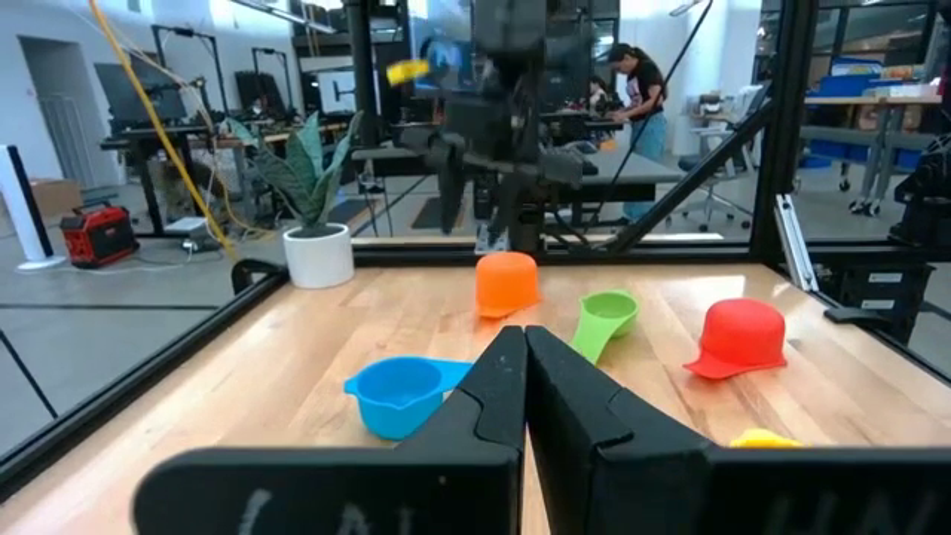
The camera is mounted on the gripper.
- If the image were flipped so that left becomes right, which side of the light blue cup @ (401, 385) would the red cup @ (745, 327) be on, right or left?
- Left
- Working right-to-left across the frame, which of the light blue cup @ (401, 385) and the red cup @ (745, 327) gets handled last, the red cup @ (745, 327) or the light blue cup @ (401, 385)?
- The light blue cup
